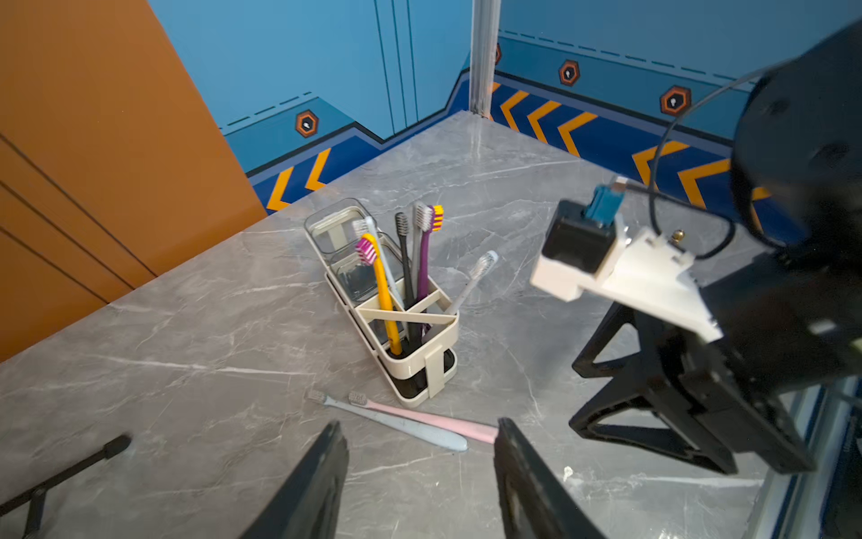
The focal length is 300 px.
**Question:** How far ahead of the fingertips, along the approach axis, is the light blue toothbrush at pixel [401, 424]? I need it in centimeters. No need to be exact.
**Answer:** Approx. 16 cm.

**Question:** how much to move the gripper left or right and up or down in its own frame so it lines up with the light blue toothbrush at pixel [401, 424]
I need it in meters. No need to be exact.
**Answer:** 0.02 m left, 0.20 m down.

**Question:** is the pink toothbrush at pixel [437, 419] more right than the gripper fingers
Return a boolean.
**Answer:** True

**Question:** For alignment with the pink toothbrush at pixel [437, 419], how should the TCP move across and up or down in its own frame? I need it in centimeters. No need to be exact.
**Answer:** 2 cm right, 20 cm down.

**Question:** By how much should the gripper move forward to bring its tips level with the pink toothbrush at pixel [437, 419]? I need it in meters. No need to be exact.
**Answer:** Approx. 0.16 m.

